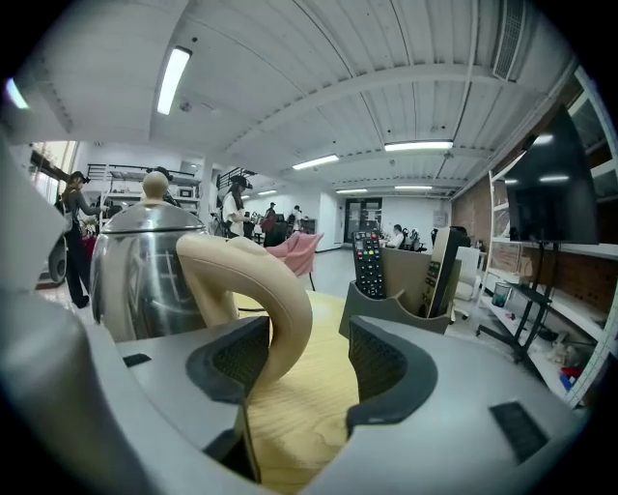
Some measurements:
Depth to the spot at (316, 205), please. Answer in a sentence.
From the lens, the spot at (316, 205) is about 4.84 m away.

Depth to the spot at (213, 205), please. Answer in a sentence.
From the lens, the spot at (213, 205) is about 4.77 m away.

Depth to the spot at (266, 234), please. Answer in a sentence.
From the lens, the spot at (266, 234) is about 2.93 m away.

Depth to the spot at (384, 228), please. Answer in a sentence.
From the lens, the spot at (384, 228) is about 4.73 m away.

Depth to the spot at (376, 160), please. Answer in a sentence.
From the lens, the spot at (376, 160) is about 3.37 m away.

